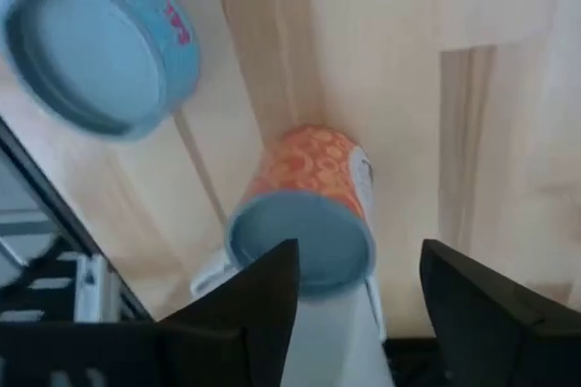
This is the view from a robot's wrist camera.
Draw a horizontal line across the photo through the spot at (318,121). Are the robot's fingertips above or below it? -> Below.
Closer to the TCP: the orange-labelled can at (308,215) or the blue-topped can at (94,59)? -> The orange-labelled can.
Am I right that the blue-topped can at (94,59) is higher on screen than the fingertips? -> Yes.
